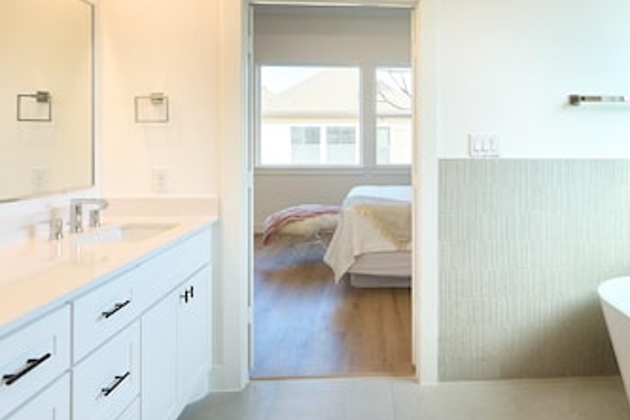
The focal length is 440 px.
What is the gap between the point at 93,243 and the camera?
207 cm

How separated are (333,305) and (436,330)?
1.28 metres

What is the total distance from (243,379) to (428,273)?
1.06 m

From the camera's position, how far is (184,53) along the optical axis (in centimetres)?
226

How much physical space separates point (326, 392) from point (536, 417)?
3.27ft

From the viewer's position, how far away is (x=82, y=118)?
2.25 meters

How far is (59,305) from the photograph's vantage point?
1332 millimetres

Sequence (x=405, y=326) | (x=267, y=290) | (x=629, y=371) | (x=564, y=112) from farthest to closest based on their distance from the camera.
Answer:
(x=267, y=290)
(x=405, y=326)
(x=564, y=112)
(x=629, y=371)

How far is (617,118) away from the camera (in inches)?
77.4

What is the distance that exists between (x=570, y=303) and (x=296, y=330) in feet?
5.62

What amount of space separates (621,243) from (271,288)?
273cm

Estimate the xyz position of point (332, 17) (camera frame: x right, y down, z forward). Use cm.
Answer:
(27, -247, 534)

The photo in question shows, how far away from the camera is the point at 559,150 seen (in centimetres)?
204

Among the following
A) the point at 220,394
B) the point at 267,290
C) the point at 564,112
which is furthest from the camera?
the point at 267,290

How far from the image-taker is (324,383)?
2417 mm

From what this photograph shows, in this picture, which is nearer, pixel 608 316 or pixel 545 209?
pixel 608 316

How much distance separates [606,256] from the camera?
2.08m

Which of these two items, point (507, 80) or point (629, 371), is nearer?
point (629, 371)

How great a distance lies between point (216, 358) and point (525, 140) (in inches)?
75.1

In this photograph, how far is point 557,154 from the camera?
2046 millimetres

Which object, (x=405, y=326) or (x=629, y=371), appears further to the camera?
(x=405, y=326)

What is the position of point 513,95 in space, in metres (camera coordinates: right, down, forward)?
(1.04, -0.59, 2.03)

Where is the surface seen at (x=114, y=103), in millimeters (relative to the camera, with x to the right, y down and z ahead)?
(-930, -553, 2352)
